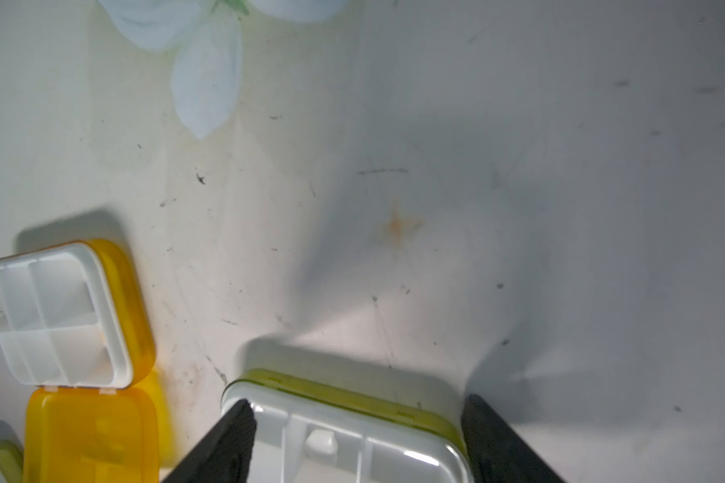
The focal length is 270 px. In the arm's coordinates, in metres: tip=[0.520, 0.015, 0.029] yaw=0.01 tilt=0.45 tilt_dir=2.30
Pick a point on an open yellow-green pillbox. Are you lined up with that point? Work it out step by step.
Open yellow-green pillbox: pixel (337, 447)
Where the gripper would land: (362, 385)
Gap right in the image ≈ -0.008 m
Gap up in the image ≈ -0.022 m
Image right, in the arm's axes = (cos(yaw), sin(yaw)) = (cos(0.01), sin(0.01)) = (1.000, 0.010)
Image up, in the arm's axes = (-sin(yaw), cos(yaw)) = (-0.010, 1.000)
Move = gap right × image right + gap up × image up = -0.008 × (1.000, 0.010) + (-0.022) × (-0.010, 1.000) = (-0.008, -0.022) m
Goal = tip + move = (0.520, 0.015) + (-0.008, -0.022) = (0.512, -0.007) m
Length of the move = √((-0.008)² + (-0.022)²) = 0.023 m
Lined up (within 0.02 m)? 0.023 ≥ 0.02, so no
